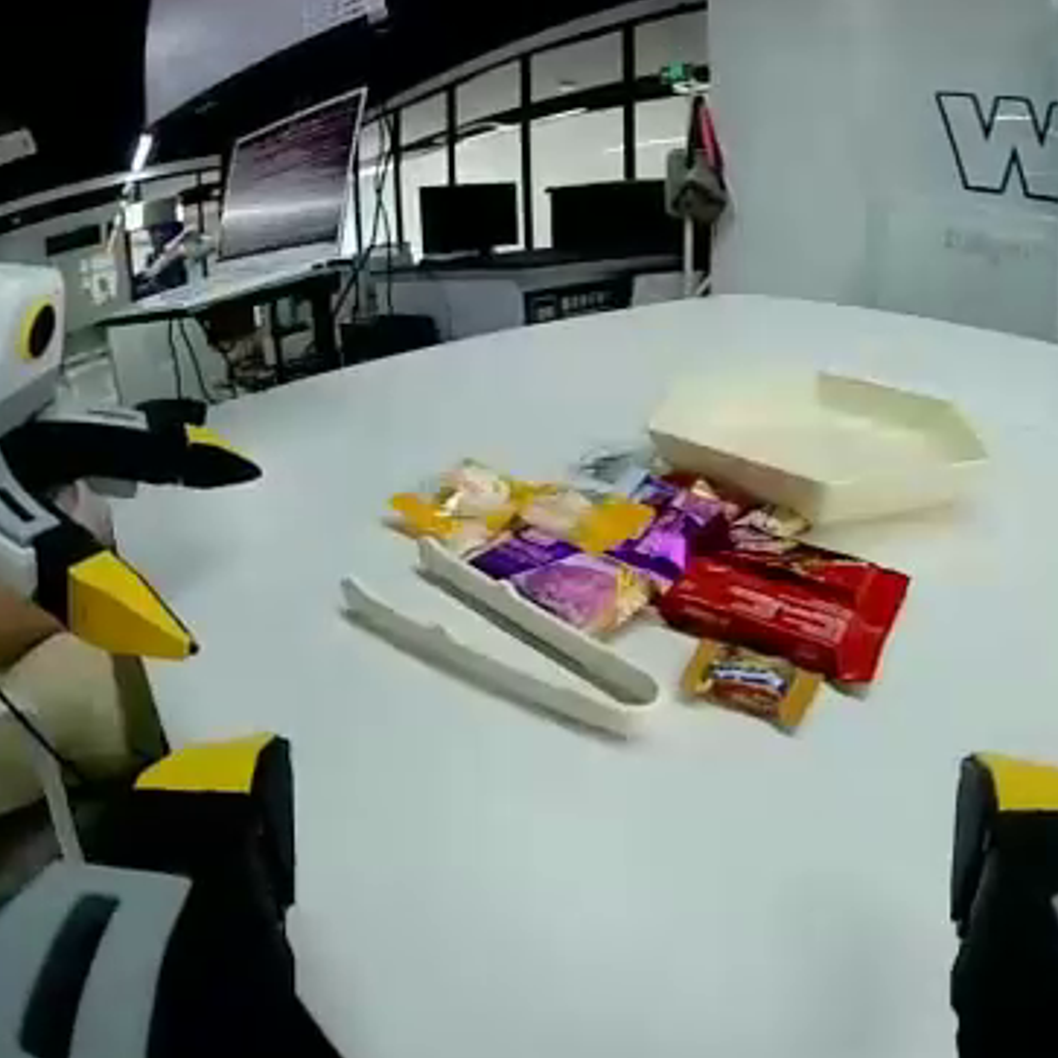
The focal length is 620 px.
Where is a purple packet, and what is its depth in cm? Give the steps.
Pixel: (526, 549)
Endpoints: (476, 568), (558, 537)
Size in pixels = √((558 − 476)² + (568 − 537)²) = 88 px
Actual size ≈ 3.8 cm
Distance from the camera = focal length × actual size / size in pixels = 620 × 3.8 / 88 = 26.8 cm
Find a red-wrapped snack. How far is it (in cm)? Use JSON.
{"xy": [738, 604], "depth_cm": 22.2}
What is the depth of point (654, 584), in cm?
24.5
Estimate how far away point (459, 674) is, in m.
0.208
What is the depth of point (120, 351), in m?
2.893
